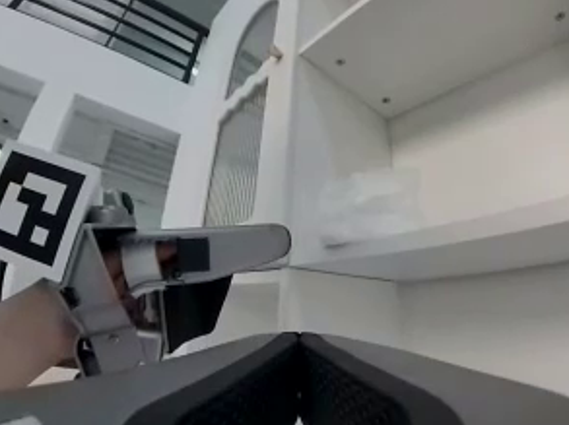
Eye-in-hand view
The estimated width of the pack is 60 millimetres.
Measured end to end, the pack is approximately 86 millimetres.
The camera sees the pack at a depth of 253 millimetres.
